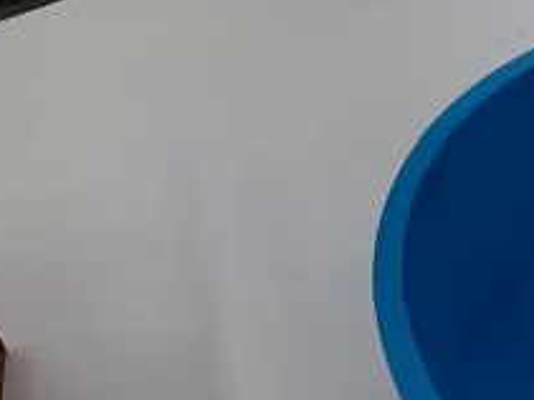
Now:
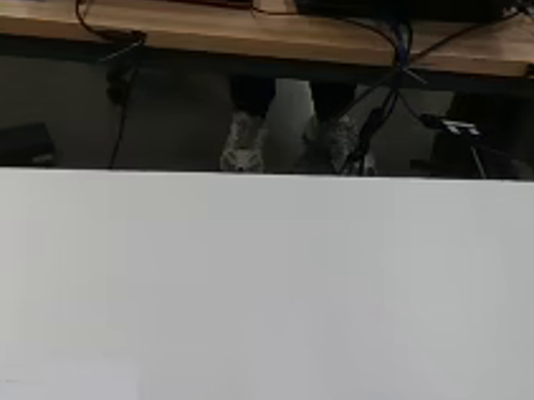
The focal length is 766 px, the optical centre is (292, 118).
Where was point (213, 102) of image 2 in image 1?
hidden
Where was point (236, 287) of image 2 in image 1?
[180, 51]
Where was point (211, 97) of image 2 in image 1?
hidden
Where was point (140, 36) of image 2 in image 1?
out of view
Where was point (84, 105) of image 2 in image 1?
hidden
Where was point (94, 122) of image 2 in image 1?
hidden
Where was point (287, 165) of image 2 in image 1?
hidden
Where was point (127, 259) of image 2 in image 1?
[59, 70]
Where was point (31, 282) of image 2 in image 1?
out of view
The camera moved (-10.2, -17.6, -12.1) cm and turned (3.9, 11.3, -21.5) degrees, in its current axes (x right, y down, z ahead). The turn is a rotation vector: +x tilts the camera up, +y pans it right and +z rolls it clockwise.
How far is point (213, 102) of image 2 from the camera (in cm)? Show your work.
Match in image 1: hidden, so can't triangulate
Depth ≈ 240.4 cm
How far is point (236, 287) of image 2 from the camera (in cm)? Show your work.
Match in image 1: (180, 51)
Lens distortion: small
Corrected for the turn = (180, 51) rotated by (-3.9, -11.3, 21.5) degrees = (48, 34)
Parallax in y = 34 - 287 = -253 px
Pixels from centre = 34 - 118 = -84 px
Depth = (focal length · move down - pixels from centre · move ahead) / parallax = (766 · (-17.6) - (-84) · (-12.1)) / (-253) = (-13481.6 - 1016.4) / (-253) = -14498 / (-253) = 57.3 cm
